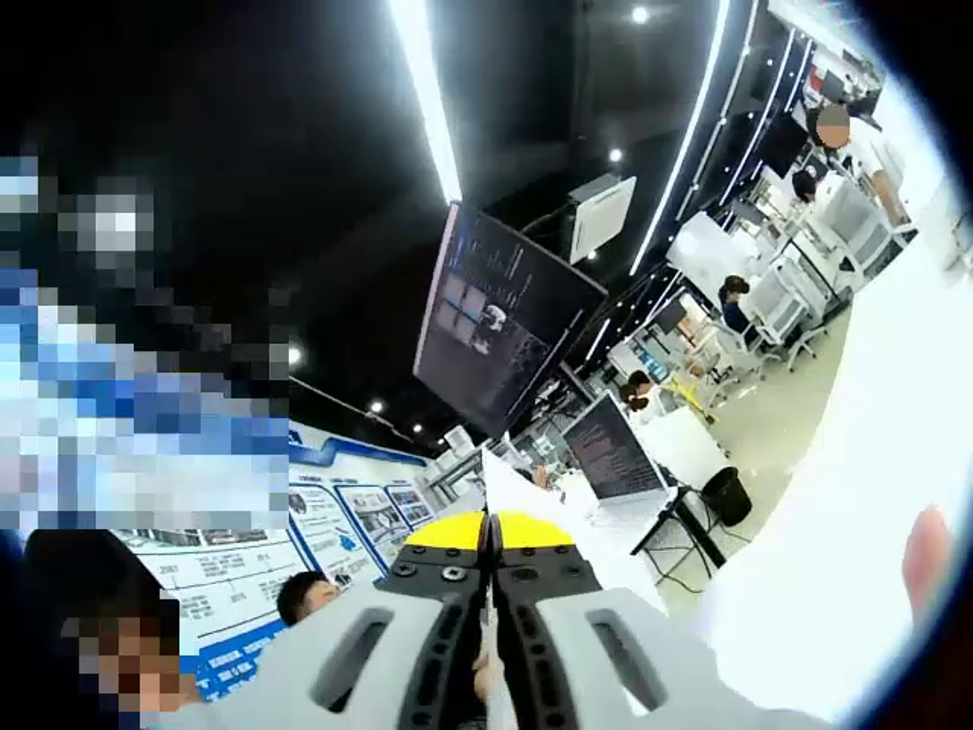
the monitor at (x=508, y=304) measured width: 13.6 inches
